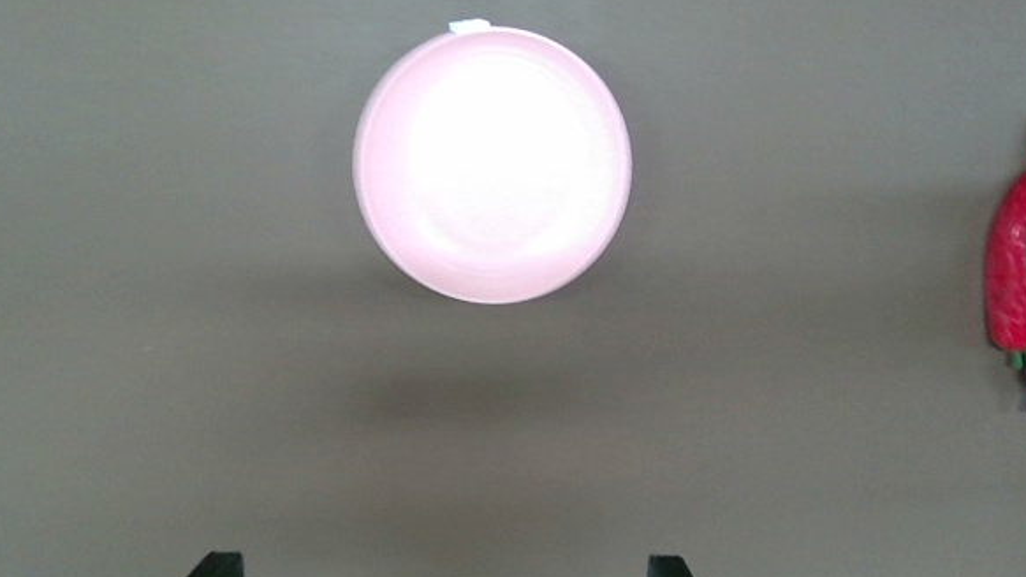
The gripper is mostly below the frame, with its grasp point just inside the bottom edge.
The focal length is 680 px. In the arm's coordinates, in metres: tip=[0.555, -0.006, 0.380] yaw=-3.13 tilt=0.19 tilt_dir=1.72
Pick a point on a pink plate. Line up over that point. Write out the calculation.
Pink plate: pixel (491, 153)
Going straight down, the gripper lands at: (464, 261)
Error right in the picture ≈ 0.022 m
Error up in the picture ≈ 0.080 m
Picture right, in the arm's axes = (cos(yaw), sin(yaw)) = (cos(-3.13), sin(-3.13)) = (-1.000, -0.012)
Picture up, in the arm's axes = (-sin(yaw), cos(yaw)) = (0.012, -1.000)
Move = error right * picture right + error up * picture up = 0.022 * (-1.000, -0.012) + 0.080 * (0.012, -1.000) = (-0.021, -0.080) m
Goal = tip + move = (0.555, -0.006) + (-0.021, -0.080) = (0.534, -0.086) m
Distance to move = sqrt((-0.021)^2 + (-0.080)^2) = 0.083 m
Lined up before the move (within 0.02 m)? 0.083 >= 0.02, so no
